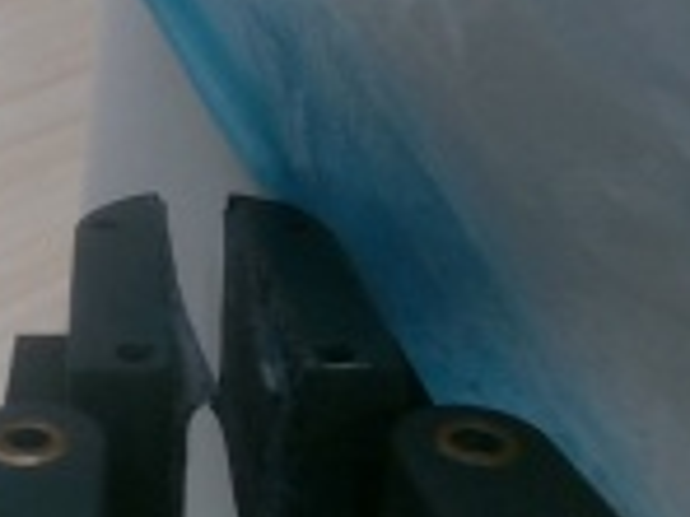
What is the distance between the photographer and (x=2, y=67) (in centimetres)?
24.5

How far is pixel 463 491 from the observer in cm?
7.3

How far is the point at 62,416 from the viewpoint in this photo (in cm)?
7.3

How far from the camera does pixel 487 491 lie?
7.3 centimetres

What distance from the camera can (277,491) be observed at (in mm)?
85

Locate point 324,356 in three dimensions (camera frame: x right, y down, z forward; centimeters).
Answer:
(-0.2, 0.8, 8.4)

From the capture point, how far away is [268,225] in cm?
10.5

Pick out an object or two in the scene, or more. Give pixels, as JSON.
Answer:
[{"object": "bluish bag", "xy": [622, 58]}]

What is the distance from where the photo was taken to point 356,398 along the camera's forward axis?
82 mm

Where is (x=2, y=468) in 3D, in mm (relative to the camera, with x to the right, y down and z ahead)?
(-23, 15, 67)

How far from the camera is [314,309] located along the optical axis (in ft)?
0.291
